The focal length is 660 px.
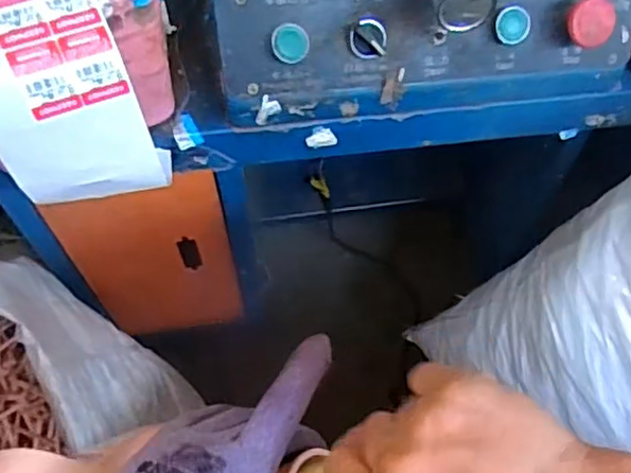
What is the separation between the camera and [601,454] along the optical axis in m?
0.24

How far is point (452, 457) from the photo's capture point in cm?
24.3

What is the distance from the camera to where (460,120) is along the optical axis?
1.808ft

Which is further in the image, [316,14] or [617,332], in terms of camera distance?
[617,332]

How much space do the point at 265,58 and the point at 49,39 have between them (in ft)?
0.50

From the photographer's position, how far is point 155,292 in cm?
76.6

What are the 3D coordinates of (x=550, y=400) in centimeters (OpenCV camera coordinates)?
(24.1, 16.7, 65.3)

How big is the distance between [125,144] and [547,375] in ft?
1.52

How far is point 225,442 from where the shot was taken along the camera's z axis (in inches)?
11.53

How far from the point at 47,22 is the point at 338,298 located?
72.8cm

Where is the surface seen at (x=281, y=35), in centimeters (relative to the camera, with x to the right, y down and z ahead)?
(-2.3, -14.0, 47.2)

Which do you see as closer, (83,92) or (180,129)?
(83,92)

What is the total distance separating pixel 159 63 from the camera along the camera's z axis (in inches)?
18.45

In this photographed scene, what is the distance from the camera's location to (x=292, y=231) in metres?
0.97

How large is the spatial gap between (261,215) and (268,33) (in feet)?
1.54

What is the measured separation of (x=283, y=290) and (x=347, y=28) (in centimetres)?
58.6

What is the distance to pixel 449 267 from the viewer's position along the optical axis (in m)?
0.96

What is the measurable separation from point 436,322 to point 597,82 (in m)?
0.39

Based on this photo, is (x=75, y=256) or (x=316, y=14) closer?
(x=316, y=14)

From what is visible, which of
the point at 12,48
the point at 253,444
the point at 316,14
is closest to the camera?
the point at 253,444

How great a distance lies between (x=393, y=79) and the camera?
1.647 feet

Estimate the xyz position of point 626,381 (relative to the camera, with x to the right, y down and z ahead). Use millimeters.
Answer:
(281, 131, 573)

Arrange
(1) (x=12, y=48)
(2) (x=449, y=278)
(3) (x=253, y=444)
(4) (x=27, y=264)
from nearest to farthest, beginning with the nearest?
(3) (x=253, y=444), (1) (x=12, y=48), (4) (x=27, y=264), (2) (x=449, y=278)
